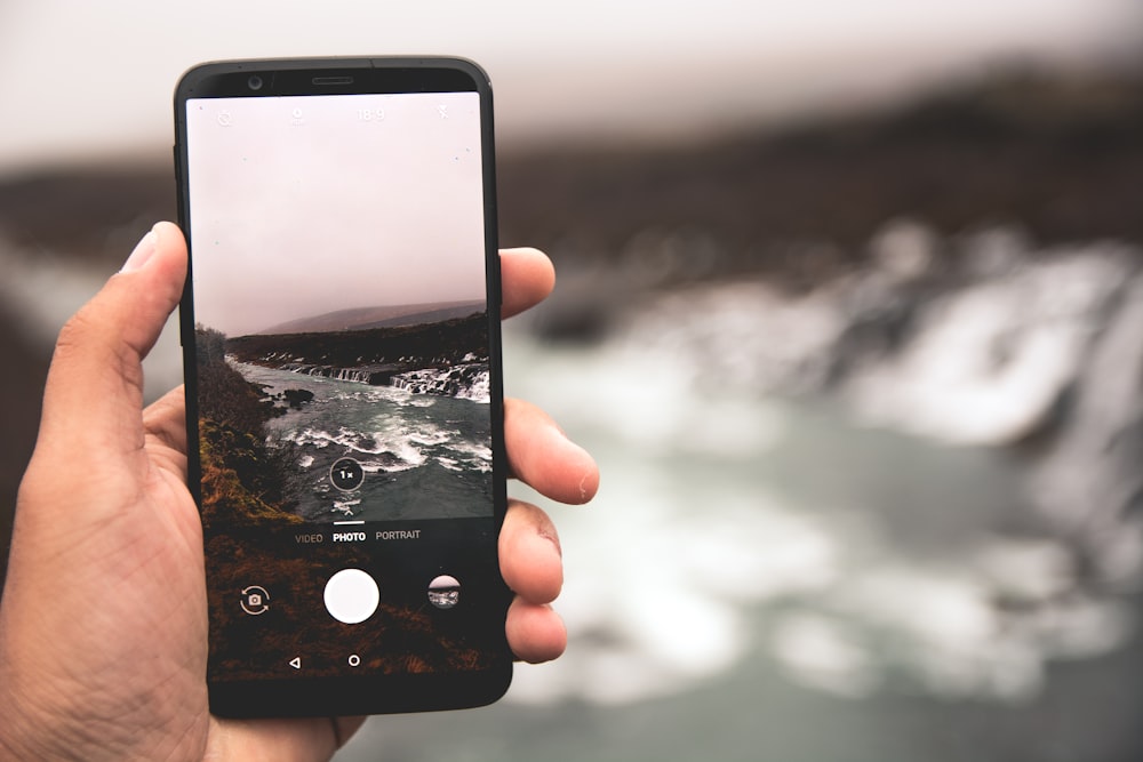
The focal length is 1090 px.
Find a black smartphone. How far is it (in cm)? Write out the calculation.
Location: (344, 382)
Edge pixels: (330, 62), (358, 711)
Span in the image = √((358 − 330)² + (711 − 62)²) = 650 px
Actual span ≈ 15.5 cm
Depth = focal length × actual span ÷ span in the image = 1090 × 15.5 ÷ 650 = 26.0 cm
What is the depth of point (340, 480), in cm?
26.1
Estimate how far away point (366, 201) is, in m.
0.26
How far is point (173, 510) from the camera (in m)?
0.25
